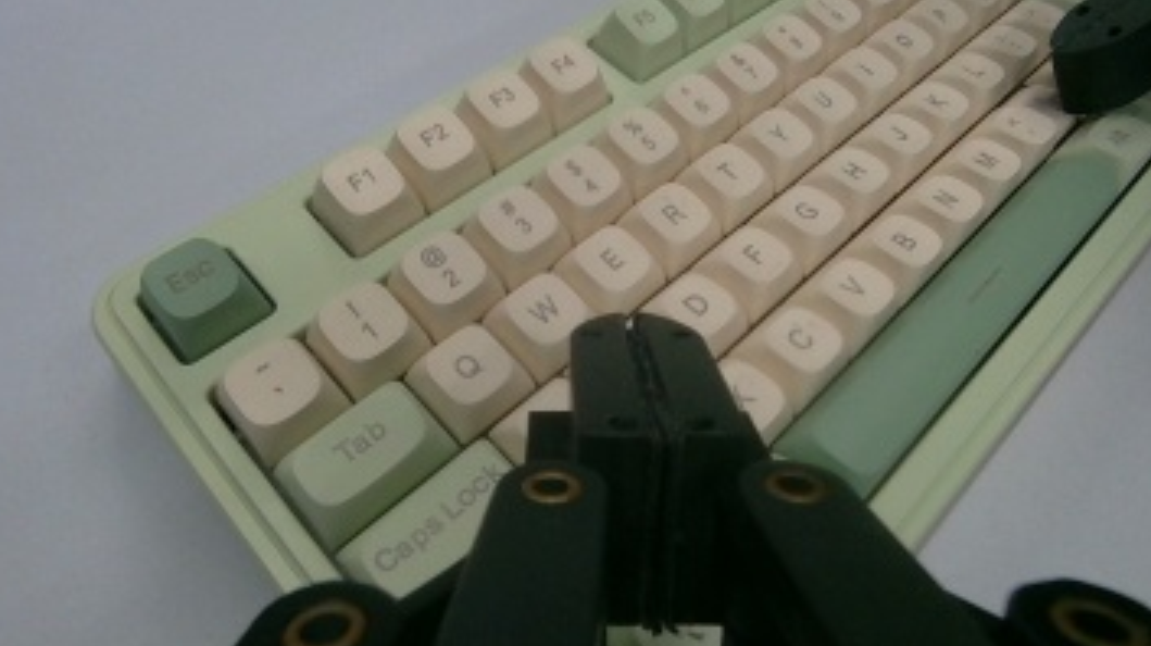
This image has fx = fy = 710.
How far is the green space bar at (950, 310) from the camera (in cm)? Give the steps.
Physical span ≈ 1.6 cm
Opposite edges: (928, 288), (989, 347)
Span in pixels = √((989 - 928)² + (347 - 288)²) = 85 px
Distance = focal length · physical span / span in pixels = 710 · 1.6 / 85 = 13.4 cm
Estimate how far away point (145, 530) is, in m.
0.14
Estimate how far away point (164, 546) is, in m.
0.14
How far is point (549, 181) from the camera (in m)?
0.15
